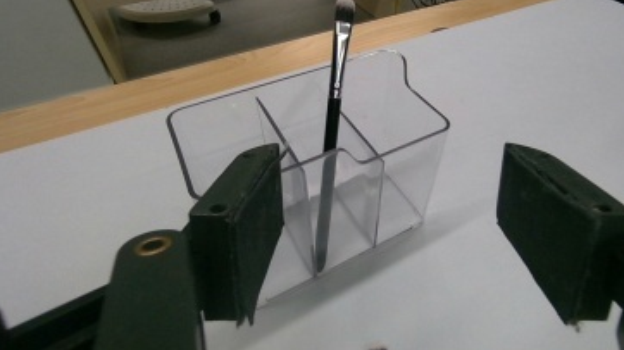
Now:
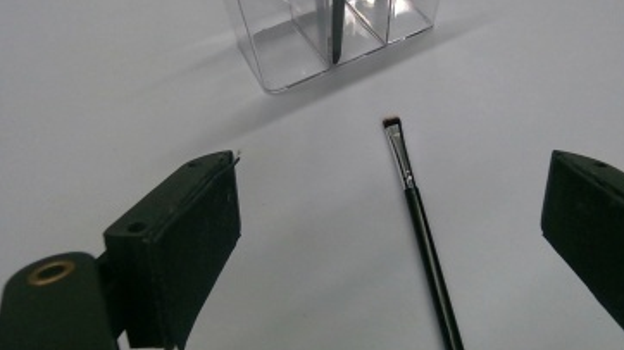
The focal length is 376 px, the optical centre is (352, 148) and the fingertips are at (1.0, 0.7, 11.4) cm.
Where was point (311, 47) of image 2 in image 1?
[295, 249]
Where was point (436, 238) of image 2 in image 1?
out of view
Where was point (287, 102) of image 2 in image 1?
[266, 319]
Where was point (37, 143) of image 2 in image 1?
out of view
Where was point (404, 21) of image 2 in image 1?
[394, 216]
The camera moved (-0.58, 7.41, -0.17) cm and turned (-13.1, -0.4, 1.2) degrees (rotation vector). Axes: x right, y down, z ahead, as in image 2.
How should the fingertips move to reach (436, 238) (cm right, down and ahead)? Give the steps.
Match in image 1: out of view, so can't triangulate
Depth ≈ 17.9 cm
Right of the camera = (x - centre x) · depth / focal length = (436 - 352) · 17.9 / 376 = 4.0 cm
Down from the camera = (y - centre y) · depth / focal length = (238 - 148) · 17.9 / 376 = 4.3 cm
From the fingertips = (right, down, depth) - fingertips = (4.0, 4.3, 17.9) - (1.0, 0.7, 11.4) = (3.0, 3.6, 6.5) cm
Between the fingers? no
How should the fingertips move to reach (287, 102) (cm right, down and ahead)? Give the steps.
Match in image 1: (266, 319)
Lens distortion: small
Without the rotation = (266, 319) rotated by (13.1, 0.4, -1.2) degrees = (277, 225)
Disparity in y = 225 - 102 = 123 px
Pixels from centre = 225 - 148 = 77 px
Depth = (focal length · move down - pixels from centre · move ahead) / disparity = (376 · 7.41 - 77 · (-0.17)) / 123 = (2786.16 - (-13.09)) / 123 = 2799.25 / 123 = 22.8 cm
Right of the camera = (x - centre x) · depth / focal length = (287 - 352) · 22.8 / 376 = -3.9 cm
Down from the camera = (y - centre y) · depth / focal length = (102 - 148) · 22.8 / 376 = -2.8 cm
From the fingertips = (right, down, depth) - fingertips = (-3.9, -2.8, 22.8) - (1.0, 0.7, 11.4) = (-4.9, -3.5, 11.4) cm
Between the fingers? no
